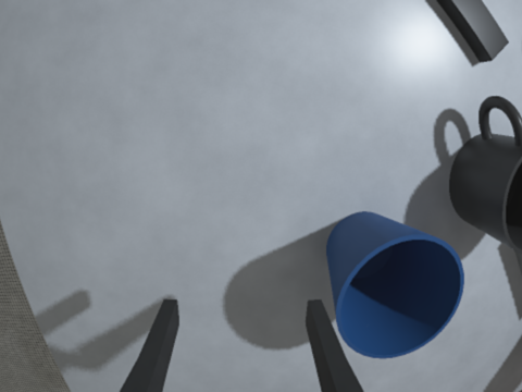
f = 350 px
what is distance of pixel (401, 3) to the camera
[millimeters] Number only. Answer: 240
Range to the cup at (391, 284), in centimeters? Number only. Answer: 26.7
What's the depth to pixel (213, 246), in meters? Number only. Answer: 0.283
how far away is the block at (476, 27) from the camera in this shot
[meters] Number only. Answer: 0.227
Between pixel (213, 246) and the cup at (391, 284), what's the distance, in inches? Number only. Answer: 5.9
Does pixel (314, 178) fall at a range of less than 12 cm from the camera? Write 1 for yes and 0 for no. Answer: 0
